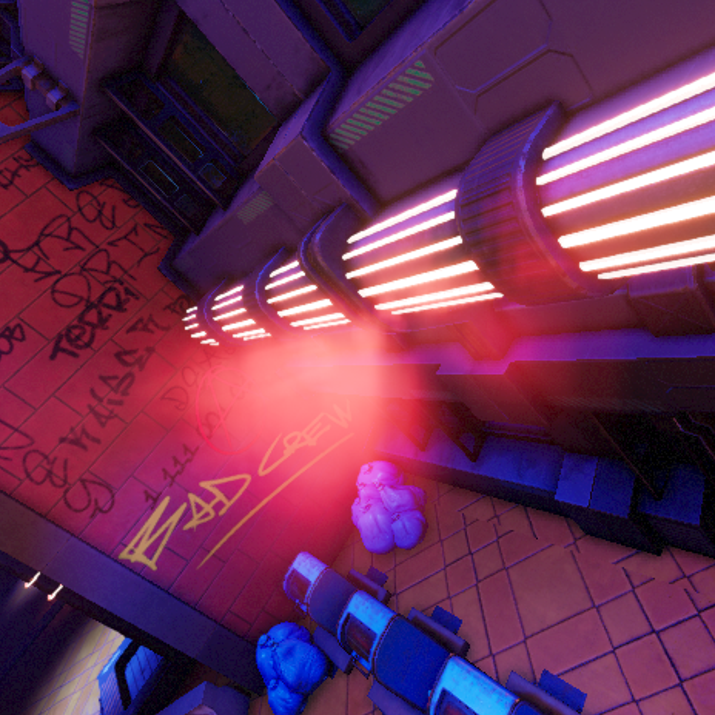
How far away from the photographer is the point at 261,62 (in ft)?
11.8

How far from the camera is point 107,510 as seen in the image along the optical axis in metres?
7.14

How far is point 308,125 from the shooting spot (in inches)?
126

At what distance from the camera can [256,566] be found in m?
8.21

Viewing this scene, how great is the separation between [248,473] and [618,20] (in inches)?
301

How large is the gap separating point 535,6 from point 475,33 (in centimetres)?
30

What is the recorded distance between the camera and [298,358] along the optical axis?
318 inches

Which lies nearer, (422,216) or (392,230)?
(422,216)

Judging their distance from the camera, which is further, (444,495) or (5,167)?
(444,495)

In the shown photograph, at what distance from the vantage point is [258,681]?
8.03 meters

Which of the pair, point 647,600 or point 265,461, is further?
point 265,461

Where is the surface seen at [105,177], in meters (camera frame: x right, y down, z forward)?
(-3.63, -2.62, 7.12)

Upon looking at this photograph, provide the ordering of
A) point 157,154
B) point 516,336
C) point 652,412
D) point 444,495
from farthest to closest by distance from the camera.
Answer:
point 444,495, point 157,154, point 516,336, point 652,412

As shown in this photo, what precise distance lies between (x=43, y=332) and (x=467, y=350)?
5.67 meters

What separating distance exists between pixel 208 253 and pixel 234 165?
51.2 inches

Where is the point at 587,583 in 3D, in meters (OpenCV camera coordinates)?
(2.58, 2.49, 5.59)

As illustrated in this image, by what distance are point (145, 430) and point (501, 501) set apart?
17.2ft

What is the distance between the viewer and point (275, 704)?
715cm

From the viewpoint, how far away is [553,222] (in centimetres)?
203

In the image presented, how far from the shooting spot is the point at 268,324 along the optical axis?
4888mm

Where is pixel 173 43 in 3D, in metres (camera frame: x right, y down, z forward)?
(-1.67, -2.87, 4.36)

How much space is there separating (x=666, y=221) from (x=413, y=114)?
1.53m

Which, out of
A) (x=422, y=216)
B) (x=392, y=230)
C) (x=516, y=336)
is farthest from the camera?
(x=516, y=336)
